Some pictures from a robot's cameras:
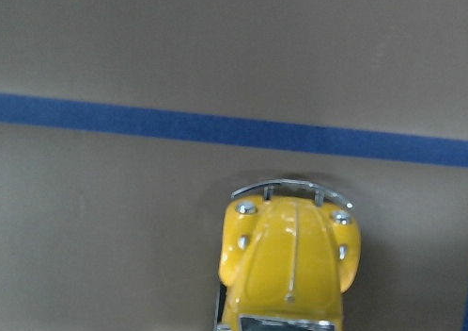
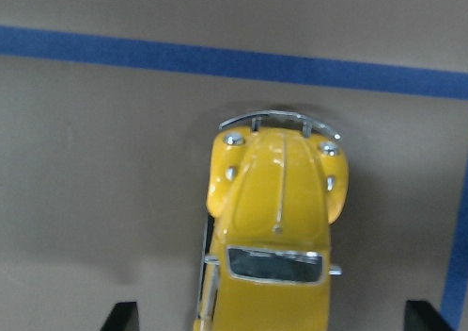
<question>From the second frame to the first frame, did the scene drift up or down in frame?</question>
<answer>down</answer>
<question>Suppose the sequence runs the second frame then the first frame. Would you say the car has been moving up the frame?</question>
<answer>no</answer>
